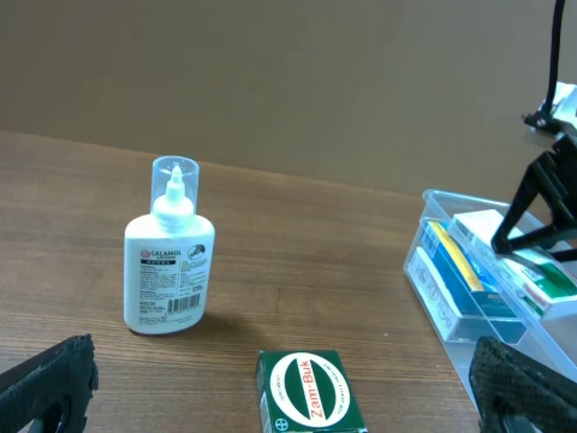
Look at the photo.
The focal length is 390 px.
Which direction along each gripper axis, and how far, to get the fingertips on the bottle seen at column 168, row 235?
left 3.1in, down 2.1in and forward 6.3in

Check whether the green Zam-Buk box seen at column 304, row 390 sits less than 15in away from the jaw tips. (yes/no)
yes

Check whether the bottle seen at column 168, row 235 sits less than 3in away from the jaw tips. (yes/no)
no

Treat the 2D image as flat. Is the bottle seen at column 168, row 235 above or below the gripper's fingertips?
above

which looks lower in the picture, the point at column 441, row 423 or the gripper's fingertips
the point at column 441, row 423

